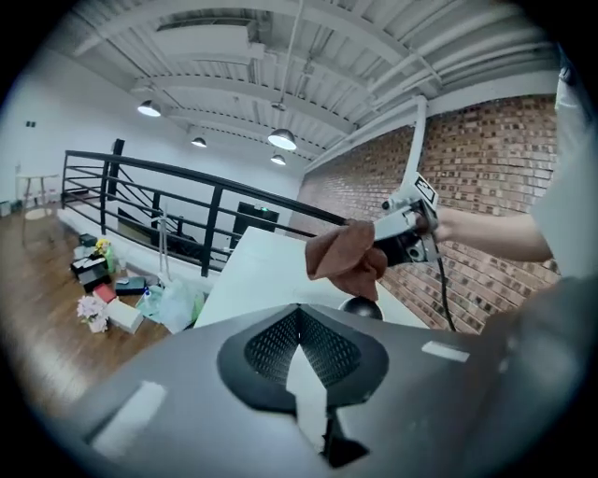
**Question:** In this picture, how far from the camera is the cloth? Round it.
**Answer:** 19 centimeters

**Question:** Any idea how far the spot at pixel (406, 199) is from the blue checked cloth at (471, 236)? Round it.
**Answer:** The camera can't see the blue checked cloth from here.

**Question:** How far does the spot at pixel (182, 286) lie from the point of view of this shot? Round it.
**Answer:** 71 centimeters

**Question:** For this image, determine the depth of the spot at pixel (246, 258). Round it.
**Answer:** 40 centimeters

